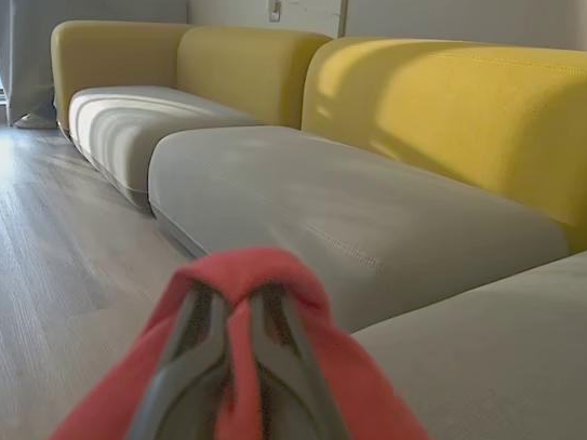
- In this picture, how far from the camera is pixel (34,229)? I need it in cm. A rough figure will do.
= 173
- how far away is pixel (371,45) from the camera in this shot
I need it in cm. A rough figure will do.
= 172
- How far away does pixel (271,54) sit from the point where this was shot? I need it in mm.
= 2060
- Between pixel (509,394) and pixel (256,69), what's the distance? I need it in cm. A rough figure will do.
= 184
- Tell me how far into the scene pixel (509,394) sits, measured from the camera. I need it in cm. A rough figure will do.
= 55
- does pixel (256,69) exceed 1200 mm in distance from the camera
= Yes
